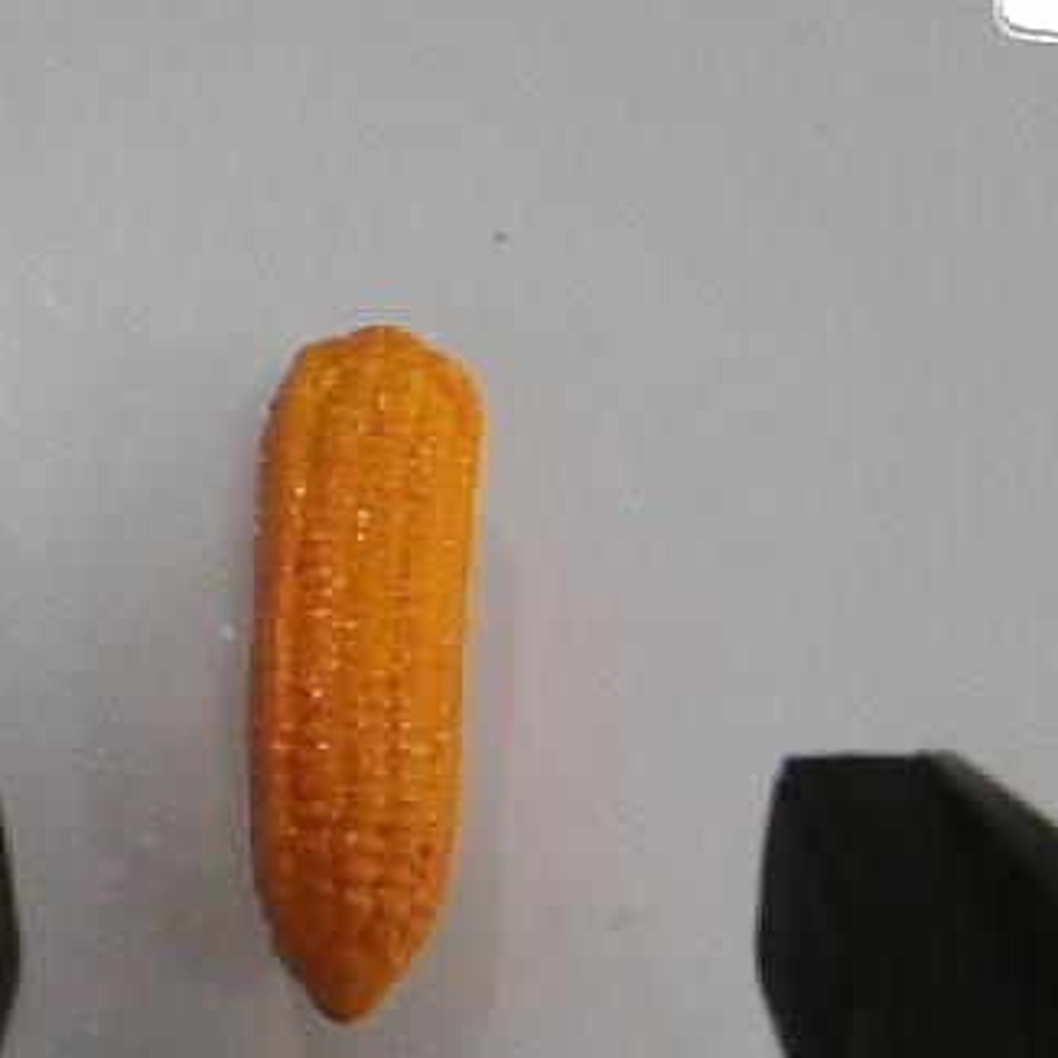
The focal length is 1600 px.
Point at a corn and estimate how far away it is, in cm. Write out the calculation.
Pixel: (375, 415)
Endpoints: (336, 1017), (378, 328)
Apparent size = √((378 - 336)² + (1017 - 328)²) = 690 px
Actual size ≈ 13.4 cm
Depth = focal length × actual size / apparent size = 1600 × 13.4 / 690 = 31.1 cm
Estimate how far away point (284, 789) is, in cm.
28.9
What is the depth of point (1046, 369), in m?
0.39
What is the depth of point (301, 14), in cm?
43.0
